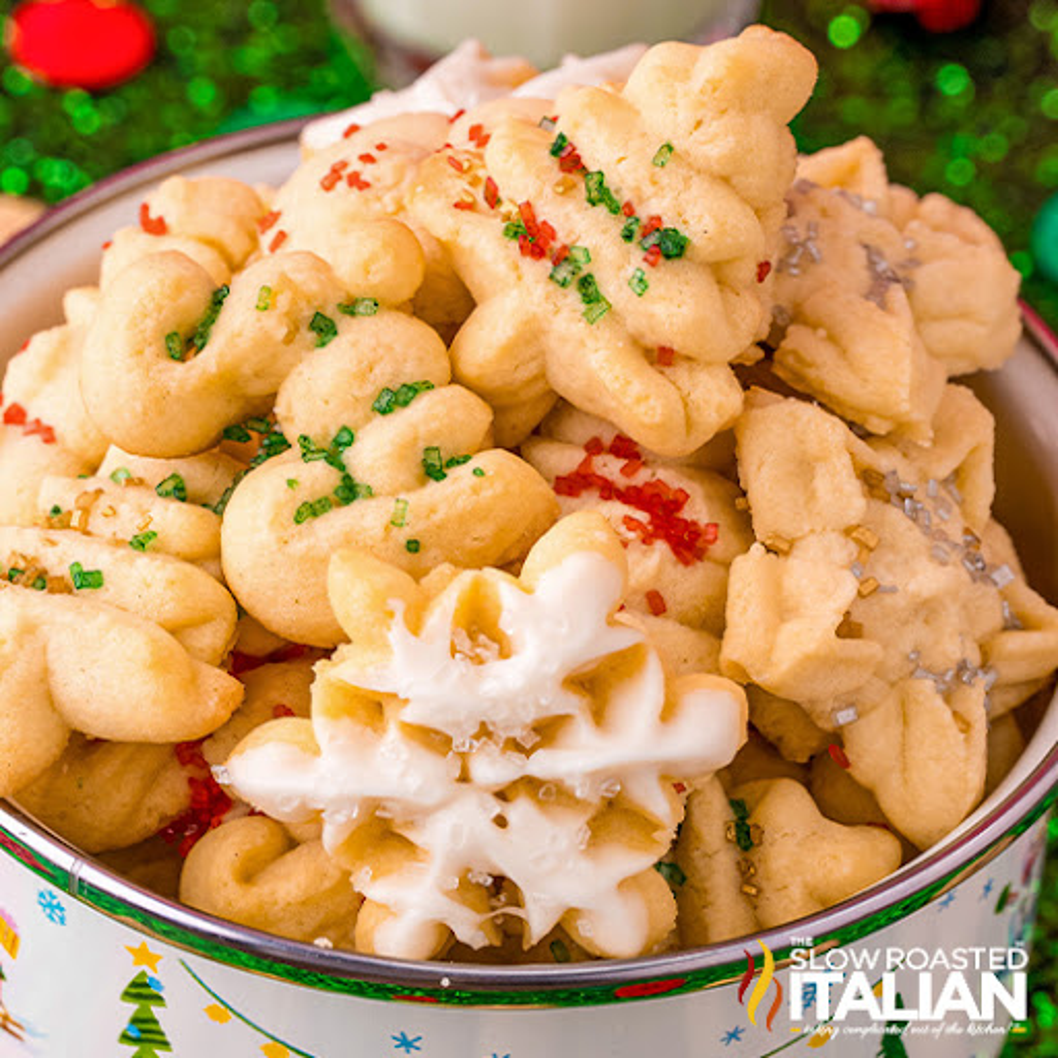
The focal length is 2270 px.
- Before I pick it up, is the flower shaped cookie located at column 496, row 753 wider than 2.9 inches? Return JSON.
- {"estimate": false}
